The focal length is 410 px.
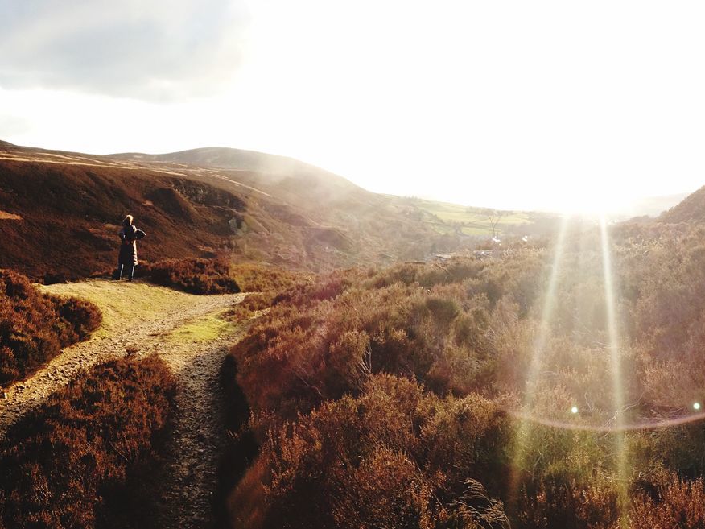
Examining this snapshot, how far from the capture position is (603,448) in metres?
4.72

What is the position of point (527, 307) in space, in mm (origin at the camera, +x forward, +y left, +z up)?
(10000, -4122, -1020)

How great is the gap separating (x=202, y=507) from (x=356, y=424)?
246 cm

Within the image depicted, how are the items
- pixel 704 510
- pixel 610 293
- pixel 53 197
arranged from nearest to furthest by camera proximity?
pixel 704 510, pixel 610 293, pixel 53 197

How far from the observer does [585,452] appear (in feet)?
14.9

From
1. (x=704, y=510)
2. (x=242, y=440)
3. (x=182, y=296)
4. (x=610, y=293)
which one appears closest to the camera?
(x=704, y=510)

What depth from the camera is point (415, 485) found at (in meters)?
4.16

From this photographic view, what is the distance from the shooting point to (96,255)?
90.2 feet

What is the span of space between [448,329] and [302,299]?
8.22 meters

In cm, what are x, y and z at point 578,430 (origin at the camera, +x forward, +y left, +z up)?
(494, -261, -194)

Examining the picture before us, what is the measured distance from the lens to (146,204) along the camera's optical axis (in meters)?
39.5

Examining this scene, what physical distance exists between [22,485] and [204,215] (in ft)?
134

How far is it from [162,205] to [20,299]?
1288 inches

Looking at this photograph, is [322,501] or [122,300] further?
[122,300]

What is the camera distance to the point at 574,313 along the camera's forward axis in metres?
9.02

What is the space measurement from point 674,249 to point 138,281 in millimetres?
20018

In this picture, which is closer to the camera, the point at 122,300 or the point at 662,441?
the point at 662,441

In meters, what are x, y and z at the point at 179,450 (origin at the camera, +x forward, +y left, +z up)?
(6.74, 2.92, -3.11)

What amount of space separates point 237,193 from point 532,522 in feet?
176

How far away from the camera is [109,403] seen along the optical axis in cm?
714

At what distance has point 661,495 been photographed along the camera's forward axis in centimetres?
386

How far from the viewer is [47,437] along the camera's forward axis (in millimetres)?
6022

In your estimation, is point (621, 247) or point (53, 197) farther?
point (53, 197)
